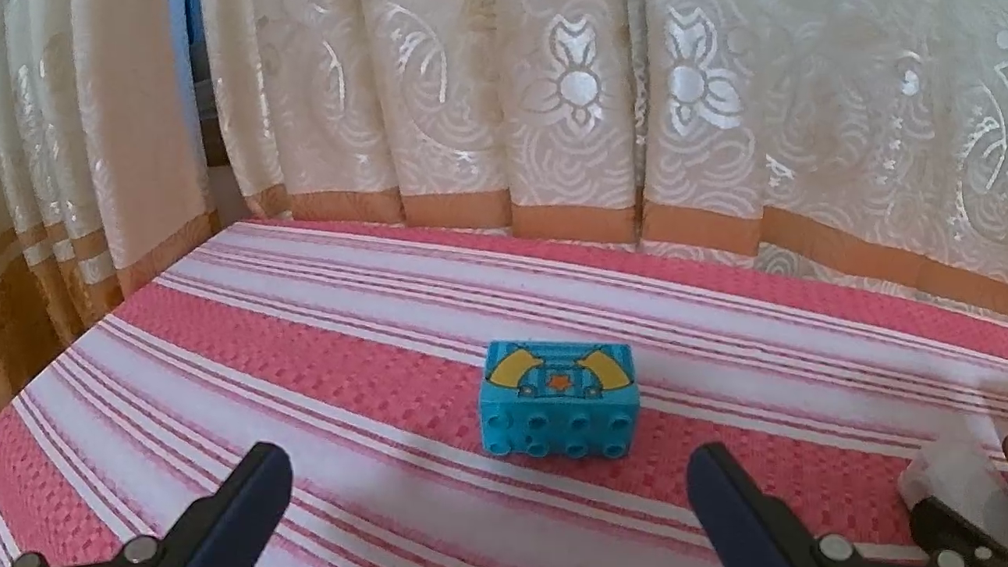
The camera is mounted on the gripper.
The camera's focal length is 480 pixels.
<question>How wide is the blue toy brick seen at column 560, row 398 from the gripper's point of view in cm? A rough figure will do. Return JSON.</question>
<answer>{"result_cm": 6}</answer>
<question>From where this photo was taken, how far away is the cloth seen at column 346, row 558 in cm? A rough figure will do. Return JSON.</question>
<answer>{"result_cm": 16}</answer>
